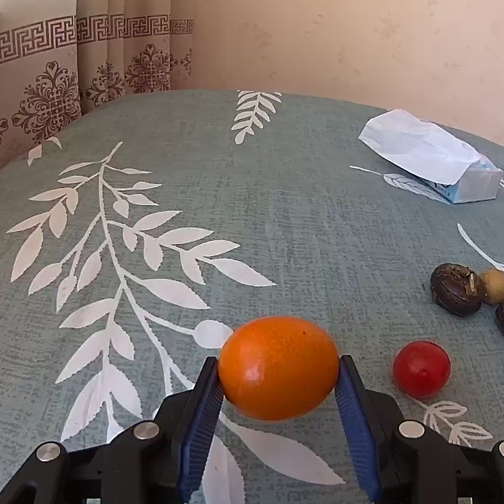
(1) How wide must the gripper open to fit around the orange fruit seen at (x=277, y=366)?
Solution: 0.039 m
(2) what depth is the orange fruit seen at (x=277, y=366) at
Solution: 0.100 m
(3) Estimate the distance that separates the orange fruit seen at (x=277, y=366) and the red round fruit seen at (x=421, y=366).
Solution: 0.086 m
